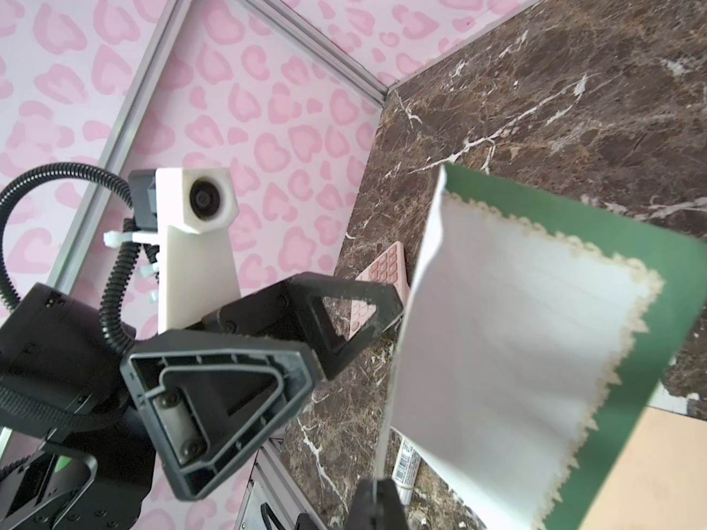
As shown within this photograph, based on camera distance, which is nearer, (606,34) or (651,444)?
(651,444)

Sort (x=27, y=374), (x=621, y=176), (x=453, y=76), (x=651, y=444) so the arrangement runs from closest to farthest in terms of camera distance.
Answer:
(x=27, y=374) → (x=651, y=444) → (x=621, y=176) → (x=453, y=76)

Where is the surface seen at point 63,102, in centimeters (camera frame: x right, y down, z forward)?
(-43.3, -23.0, 56.9)

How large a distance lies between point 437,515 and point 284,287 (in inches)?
11.27

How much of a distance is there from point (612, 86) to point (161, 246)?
41.4 centimetres

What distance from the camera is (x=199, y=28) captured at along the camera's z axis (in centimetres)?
64.9

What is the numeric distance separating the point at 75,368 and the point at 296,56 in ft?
2.283

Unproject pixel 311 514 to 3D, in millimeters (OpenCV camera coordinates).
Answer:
(-58, 333, 524)

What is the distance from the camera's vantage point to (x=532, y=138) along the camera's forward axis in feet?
1.324

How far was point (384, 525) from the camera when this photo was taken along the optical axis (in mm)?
72

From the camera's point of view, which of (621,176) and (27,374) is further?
(621,176)

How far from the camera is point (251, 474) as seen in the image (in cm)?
71.7

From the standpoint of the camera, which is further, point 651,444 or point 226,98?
point 226,98

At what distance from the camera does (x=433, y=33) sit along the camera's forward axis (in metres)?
0.624

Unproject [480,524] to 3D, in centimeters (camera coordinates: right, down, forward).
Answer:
(11.5, 21.8, 32.0)

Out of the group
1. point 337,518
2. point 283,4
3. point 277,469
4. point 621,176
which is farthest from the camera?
point 283,4

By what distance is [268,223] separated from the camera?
72.7 centimetres

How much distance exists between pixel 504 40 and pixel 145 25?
1.865 ft

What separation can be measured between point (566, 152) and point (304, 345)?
0.358 m

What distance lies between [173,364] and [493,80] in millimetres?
514

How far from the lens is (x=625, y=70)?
334mm

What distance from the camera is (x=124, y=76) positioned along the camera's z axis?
0.602 meters

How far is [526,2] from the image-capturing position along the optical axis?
49.2 centimetres
